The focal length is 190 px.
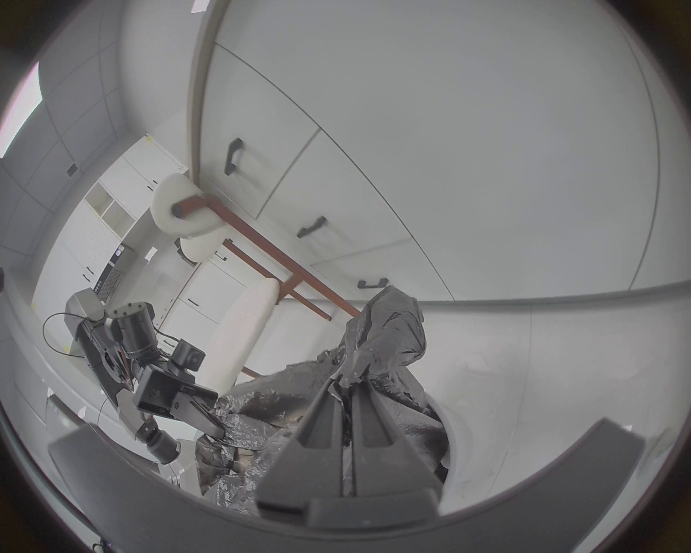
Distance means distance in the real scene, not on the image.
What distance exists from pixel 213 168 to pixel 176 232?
8.29 inches

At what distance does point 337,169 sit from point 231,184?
30.5 cm

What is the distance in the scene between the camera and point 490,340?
37.5 cm

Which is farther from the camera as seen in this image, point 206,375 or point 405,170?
point 206,375

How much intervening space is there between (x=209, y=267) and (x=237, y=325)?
1.260 meters

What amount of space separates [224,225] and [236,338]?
26.1 centimetres

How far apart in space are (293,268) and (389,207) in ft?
0.965

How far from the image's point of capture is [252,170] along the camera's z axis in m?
0.319

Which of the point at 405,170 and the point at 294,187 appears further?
the point at 294,187

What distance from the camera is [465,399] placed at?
1.106 ft

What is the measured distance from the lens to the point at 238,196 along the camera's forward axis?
1.376 ft

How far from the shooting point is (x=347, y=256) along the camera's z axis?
44.7 cm

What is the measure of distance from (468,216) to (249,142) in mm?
368

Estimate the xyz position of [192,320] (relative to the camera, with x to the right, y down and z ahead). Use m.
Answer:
(-1.218, 0.346, 1.213)

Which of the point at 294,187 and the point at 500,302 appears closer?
the point at 294,187

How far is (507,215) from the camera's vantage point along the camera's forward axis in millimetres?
186

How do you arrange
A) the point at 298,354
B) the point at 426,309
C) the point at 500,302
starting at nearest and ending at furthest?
the point at 500,302 → the point at 426,309 → the point at 298,354

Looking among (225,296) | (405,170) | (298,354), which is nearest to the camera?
(405,170)

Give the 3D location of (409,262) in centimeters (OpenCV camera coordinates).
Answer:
(13.1, -3.0, 36.4)

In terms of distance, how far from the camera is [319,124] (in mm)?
196

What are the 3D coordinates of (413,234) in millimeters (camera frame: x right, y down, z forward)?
(116, -72, 296)

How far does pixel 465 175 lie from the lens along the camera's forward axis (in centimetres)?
17.7

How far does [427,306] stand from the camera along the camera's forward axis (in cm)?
58.3
